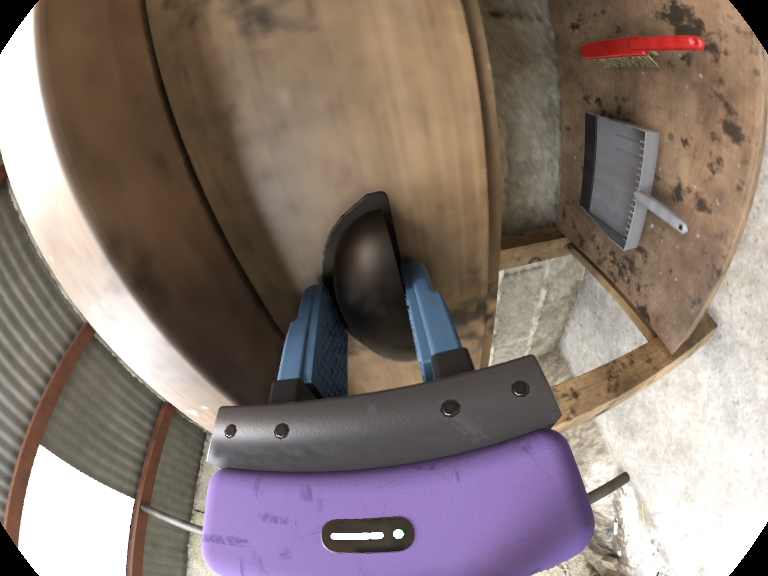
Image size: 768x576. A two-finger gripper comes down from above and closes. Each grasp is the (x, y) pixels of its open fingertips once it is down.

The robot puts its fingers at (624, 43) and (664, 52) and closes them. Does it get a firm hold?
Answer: No

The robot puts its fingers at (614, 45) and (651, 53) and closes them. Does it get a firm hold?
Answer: No

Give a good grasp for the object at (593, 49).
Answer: [[638, 33], [643, 64]]

